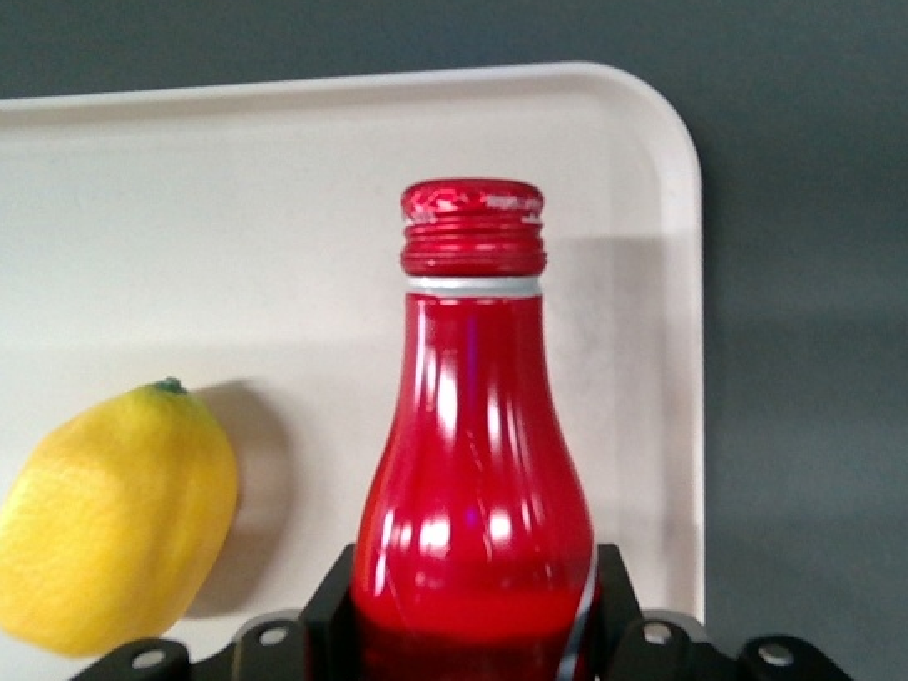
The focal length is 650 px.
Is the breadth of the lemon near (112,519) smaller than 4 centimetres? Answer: No
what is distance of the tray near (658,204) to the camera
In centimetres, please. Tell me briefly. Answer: The distance from the camera to the tray near (658,204) is 18.9 centimetres.
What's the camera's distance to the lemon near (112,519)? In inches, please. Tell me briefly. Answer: Measured from the camera, the lemon near (112,519) is 6.2 inches away.
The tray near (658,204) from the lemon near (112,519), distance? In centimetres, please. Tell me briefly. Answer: The real-world distance between the tray near (658,204) and the lemon near (112,519) is approximately 16.7 centimetres.
